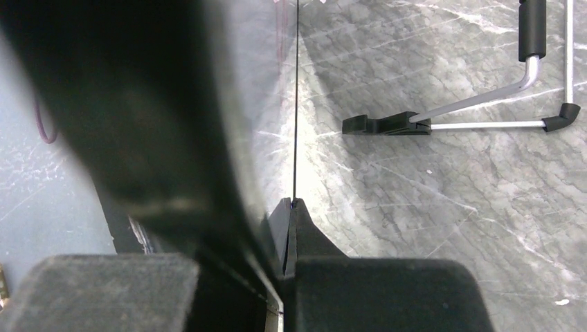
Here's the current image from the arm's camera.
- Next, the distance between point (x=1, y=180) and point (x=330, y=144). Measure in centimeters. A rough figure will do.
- About 59 cm.
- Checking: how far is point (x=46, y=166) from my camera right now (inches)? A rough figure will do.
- 18 in.
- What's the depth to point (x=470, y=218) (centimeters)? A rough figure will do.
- 24 cm, roughly.
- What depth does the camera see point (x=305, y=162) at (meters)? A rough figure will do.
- Around 0.30 m.
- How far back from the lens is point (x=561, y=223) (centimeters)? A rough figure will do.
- Looks like 22 cm.
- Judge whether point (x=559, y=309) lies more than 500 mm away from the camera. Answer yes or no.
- No
